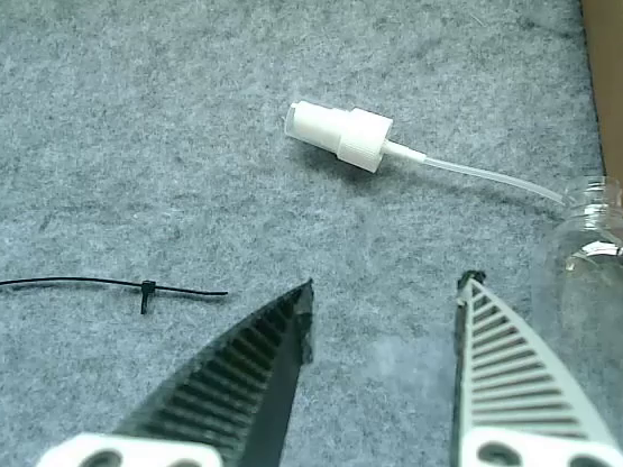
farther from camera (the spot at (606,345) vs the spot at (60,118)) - The spot at (60,118)
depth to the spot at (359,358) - 0.20 meters
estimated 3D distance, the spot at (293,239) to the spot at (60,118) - 0.13 meters
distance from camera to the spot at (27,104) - 0.25 meters
